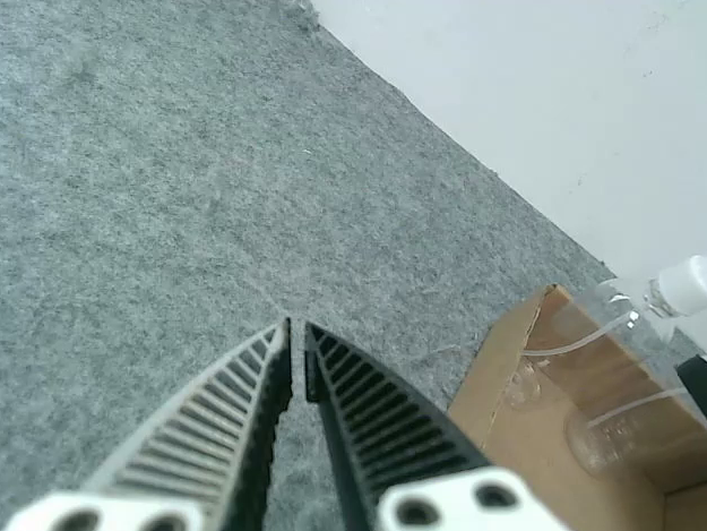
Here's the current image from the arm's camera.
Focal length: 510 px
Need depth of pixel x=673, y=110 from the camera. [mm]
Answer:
369
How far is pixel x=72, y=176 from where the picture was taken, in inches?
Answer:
9.5
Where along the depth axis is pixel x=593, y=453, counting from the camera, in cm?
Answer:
31.0
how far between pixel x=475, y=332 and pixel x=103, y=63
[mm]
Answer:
269
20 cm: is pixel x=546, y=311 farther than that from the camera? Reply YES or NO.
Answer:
YES
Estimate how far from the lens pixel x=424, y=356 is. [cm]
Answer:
28.8
